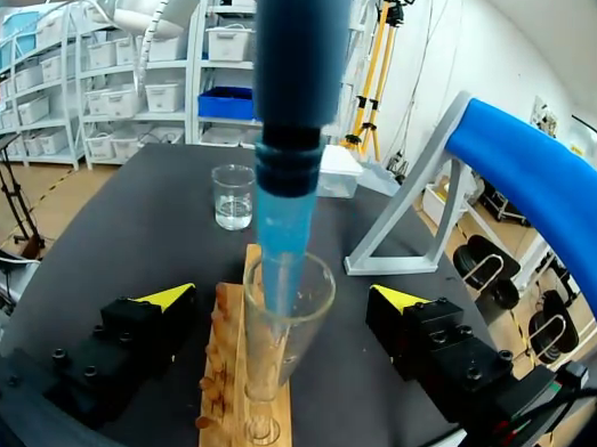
Operator: Is the spot at column 467, row 178 more in the foreground than the spot at column 146, row 246?
Robot: yes
Operator: What distance is the spot at column 421, row 70 from the camera at?
Robot: 183.3 cm
Operator: How far back from the lens is the spot at column 396, row 389?
Robot: 20.3 cm
Operator: How far is it from the spot at column 421, row 70 over to the spot at column 430, row 103?
Robot: 38.3 cm
Operator: Is the spot at column 430, row 103 farther from the camera than the spot at column 214, row 322?
Robot: yes
Operator: the depth at the spot at column 483, row 211?
Robot: 236.1 cm
